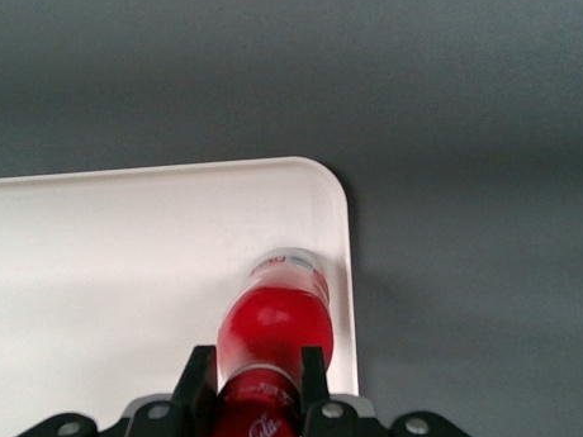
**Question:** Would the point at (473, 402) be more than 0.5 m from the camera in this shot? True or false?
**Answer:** false

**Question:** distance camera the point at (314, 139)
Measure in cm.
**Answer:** It's 32.5 cm away.

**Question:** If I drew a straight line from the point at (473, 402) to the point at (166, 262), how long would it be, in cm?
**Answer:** Looks like 22.2 cm.

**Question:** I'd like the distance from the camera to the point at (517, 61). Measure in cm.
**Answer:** I'd estimate 31.5 cm.

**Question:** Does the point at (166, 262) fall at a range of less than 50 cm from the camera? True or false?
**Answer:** true

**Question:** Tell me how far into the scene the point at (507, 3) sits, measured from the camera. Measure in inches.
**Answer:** Its depth is about 12.4 in.

